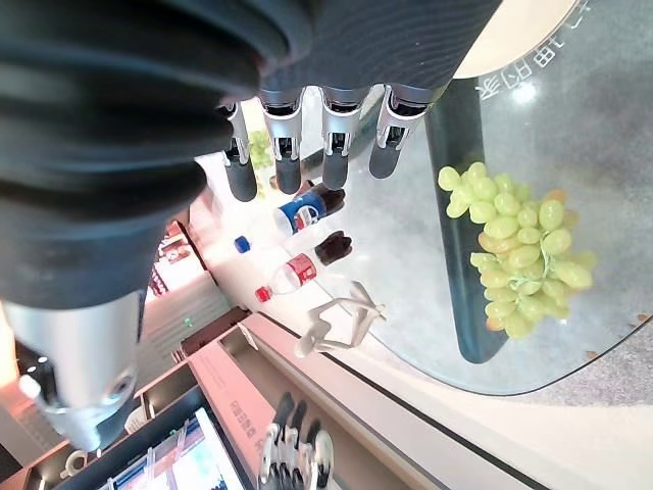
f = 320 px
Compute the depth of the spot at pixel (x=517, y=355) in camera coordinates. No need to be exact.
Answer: ~51 centimeters
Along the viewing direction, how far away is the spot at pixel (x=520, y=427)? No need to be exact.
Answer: ~120 centimeters
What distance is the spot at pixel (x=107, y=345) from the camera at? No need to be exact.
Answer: ~6 centimeters
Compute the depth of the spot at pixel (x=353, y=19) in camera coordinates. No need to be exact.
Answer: ~6 centimeters
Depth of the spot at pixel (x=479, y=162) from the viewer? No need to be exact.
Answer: ~39 centimeters
